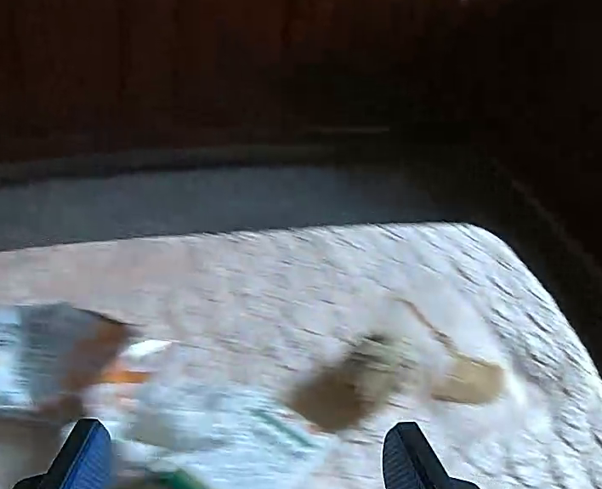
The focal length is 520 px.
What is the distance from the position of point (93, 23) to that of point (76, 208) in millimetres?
462

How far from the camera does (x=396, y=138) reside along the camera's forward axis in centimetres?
160.0

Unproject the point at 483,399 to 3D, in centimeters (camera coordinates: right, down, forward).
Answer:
(13.0, 10.5, 34.2)

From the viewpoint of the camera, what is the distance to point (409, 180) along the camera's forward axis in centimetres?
160.6

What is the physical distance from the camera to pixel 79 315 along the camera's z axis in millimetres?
302

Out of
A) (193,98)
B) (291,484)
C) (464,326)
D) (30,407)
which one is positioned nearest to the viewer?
(291,484)

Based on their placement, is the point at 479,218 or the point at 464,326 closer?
the point at 464,326

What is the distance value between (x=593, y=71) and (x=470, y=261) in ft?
4.05

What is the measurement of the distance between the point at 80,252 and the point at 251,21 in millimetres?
990

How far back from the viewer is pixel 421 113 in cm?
156.2

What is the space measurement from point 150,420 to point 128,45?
1118mm

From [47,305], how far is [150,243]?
0.374ft

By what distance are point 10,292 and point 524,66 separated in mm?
1655

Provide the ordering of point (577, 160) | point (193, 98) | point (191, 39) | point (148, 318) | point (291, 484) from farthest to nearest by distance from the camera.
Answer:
point (577, 160) → point (193, 98) → point (191, 39) → point (148, 318) → point (291, 484)

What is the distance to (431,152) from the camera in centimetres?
168.0

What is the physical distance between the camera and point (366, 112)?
1.50 meters

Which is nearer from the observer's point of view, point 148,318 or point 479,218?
point 148,318

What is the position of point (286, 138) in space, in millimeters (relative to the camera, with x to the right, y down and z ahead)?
(-39, -303, 1474)

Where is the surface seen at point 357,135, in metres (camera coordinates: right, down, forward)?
(0.171, -0.326, 1.544)

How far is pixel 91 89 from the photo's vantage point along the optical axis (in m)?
1.17

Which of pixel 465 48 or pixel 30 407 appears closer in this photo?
pixel 30 407

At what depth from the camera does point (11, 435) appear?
0.26m

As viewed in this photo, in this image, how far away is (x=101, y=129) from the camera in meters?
1.25
